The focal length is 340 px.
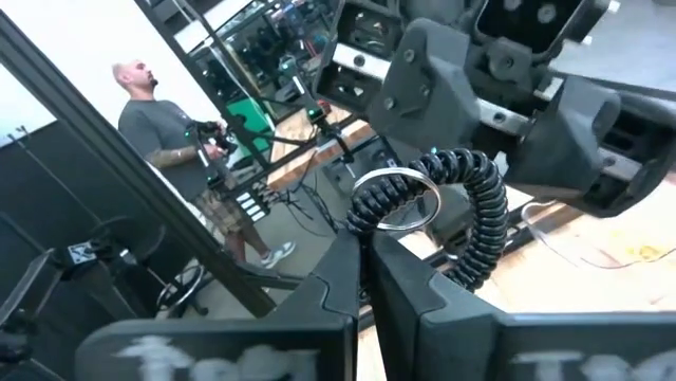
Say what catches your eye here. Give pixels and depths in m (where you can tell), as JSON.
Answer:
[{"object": "metal ring", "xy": [426, 179]}, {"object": "black spring keychain", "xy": [490, 214], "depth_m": 0.104}]

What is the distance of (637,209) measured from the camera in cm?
55.5

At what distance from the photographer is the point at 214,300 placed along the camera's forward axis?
9.093ft

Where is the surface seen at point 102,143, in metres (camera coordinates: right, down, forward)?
(-0.310, -0.061, 0.454)

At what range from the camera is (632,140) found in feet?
0.573

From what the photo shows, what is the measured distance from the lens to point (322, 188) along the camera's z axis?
3.139 meters

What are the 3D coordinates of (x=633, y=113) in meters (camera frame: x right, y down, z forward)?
(0.146, -0.037, 0.168)

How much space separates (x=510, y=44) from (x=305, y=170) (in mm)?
1486

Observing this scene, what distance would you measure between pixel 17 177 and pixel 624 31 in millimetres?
4763

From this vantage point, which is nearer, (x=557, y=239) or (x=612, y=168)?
(x=612, y=168)

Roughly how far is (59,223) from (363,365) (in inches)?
107.75

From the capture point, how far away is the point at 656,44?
2.448 metres

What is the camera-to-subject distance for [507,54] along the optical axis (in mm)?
172

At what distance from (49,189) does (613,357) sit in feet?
10.564

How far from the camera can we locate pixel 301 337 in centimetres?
3.4

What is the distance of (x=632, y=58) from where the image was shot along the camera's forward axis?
247.1 cm

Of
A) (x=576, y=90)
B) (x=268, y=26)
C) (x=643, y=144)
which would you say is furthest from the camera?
(x=268, y=26)

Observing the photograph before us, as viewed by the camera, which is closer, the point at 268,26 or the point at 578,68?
the point at 578,68
